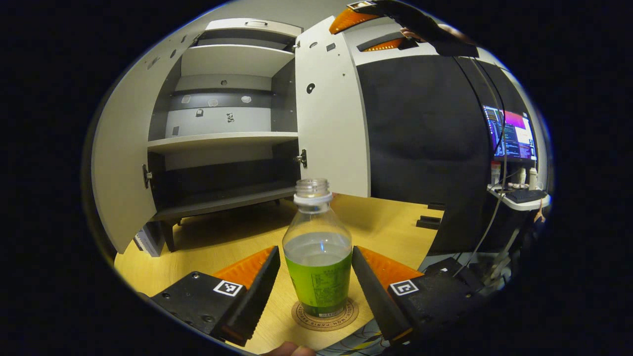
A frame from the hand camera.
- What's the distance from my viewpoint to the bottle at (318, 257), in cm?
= 11.5
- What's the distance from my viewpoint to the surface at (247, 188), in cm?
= 57.4
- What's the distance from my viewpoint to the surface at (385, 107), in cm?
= 101.1
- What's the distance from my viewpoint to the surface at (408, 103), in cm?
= 96.9
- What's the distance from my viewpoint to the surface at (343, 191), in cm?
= 38.8
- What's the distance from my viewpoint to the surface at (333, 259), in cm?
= 11.5
